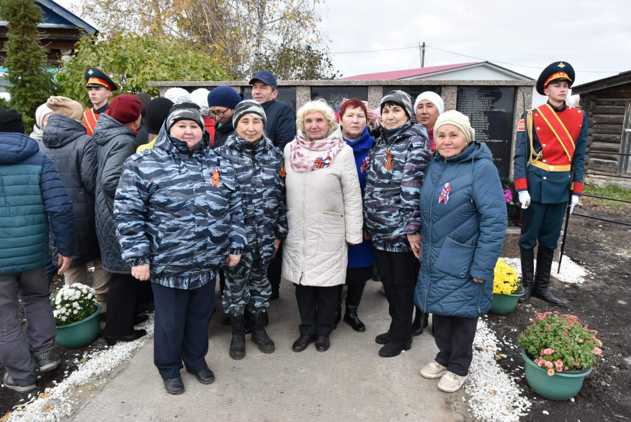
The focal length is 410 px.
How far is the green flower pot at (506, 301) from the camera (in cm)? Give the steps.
Opposite edges: (488, 312), (521, 287)
True span ~ 38.6 cm
Span in the image = sqrt((521 - 488)**2 + (312 - 287)**2) = 41 px
Distance from the camera = focal length * true span / span in the image = 410 * 38.6 / 41 = 386.0 cm
